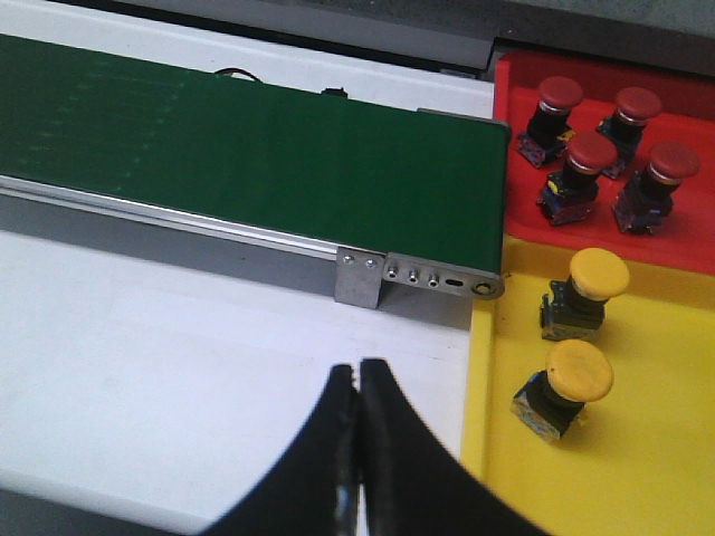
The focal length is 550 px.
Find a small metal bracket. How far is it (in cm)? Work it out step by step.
Location: (359, 281)
Endpoints: (336, 274), (382, 281)
Size in pixels = sqrt((382 - 336)^2 + (281 - 274)^2) = 47 px
True size ≈ 3.3 cm
Depth = focal length * true size / size in pixels = 550 * 3.3 / 47 = 38.6 cm
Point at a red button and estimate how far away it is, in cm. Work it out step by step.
Location: (560, 92)
Endpoints: (539, 92), (582, 92)
Size in pixels = 582 - 539 = 43 px
True size ≈ 3.6 cm
Depth = focal length * true size / size in pixels = 550 * 3.6 / 43 = 46.0 cm
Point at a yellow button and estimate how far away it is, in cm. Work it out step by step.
Location: (599, 273)
Endpoints: (574, 281), (625, 264)
Size in pixels = sqrt((625 - 574)^2 + (281 - 264)^2) = 54 px
True size ≈ 3.6 cm
Depth = focal length * true size / size in pixels = 550 * 3.6 / 54 = 36.7 cm
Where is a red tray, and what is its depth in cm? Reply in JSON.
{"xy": [684, 242], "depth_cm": 47.6}
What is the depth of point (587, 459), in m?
0.365
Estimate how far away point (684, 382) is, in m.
0.401
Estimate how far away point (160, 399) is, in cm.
37.3
